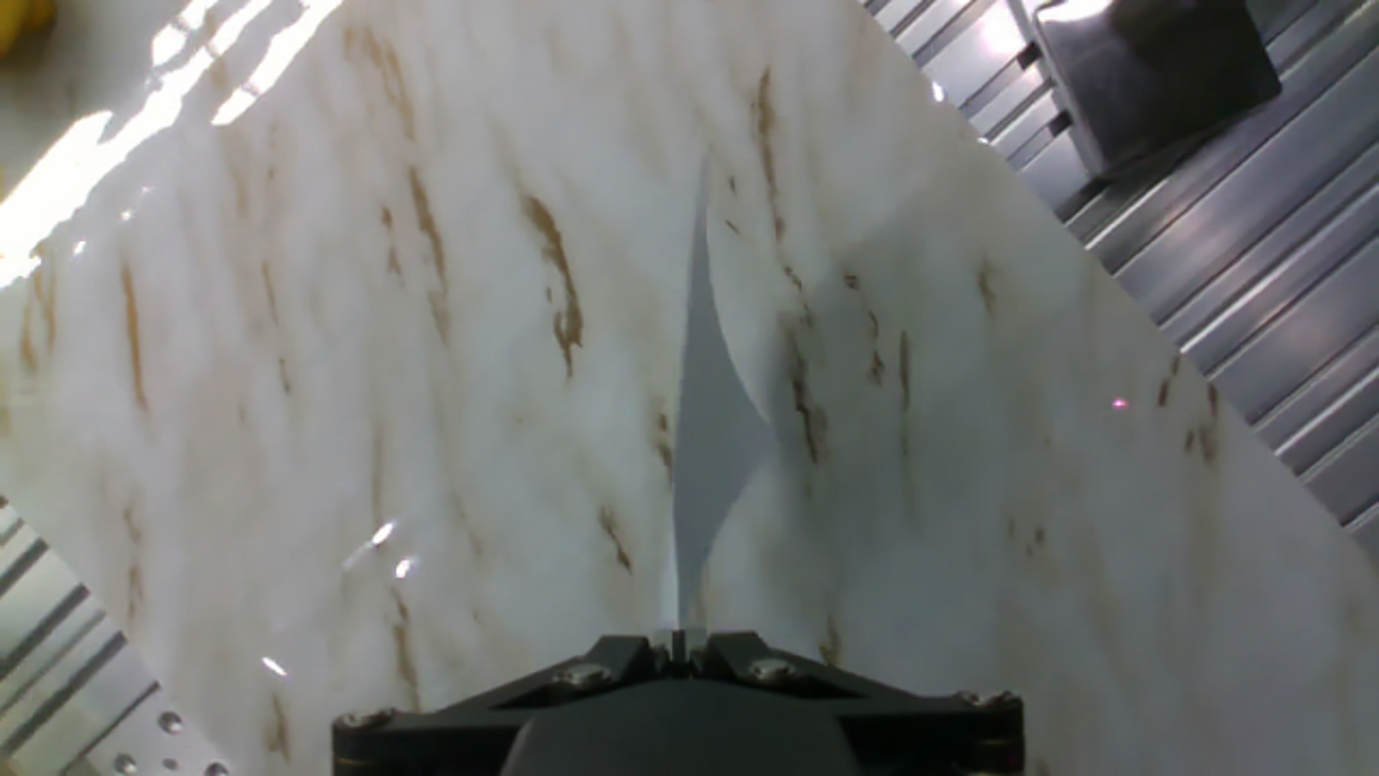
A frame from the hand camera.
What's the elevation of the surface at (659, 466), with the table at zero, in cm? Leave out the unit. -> 0.0
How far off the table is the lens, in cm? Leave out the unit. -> 57.4
